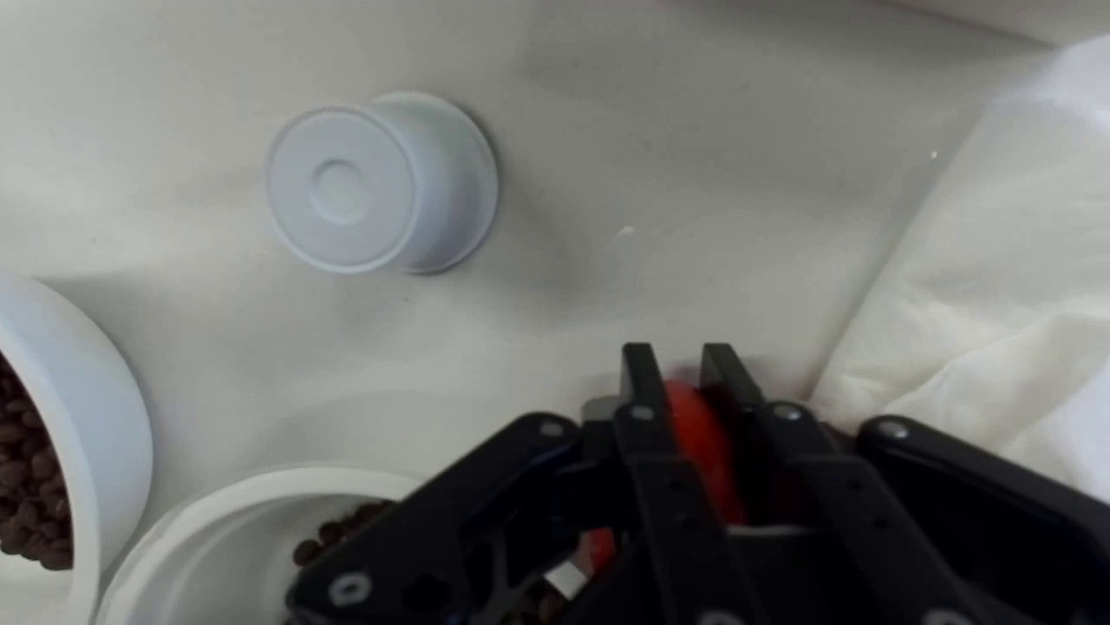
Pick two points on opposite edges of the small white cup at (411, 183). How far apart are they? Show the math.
Real size ~ 6.0 cm
Edges: (266, 183), (497, 183)
Size in the image = 497 - 266 = 231 px
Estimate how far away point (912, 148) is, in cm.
16.0
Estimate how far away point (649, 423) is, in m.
0.12
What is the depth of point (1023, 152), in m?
0.14
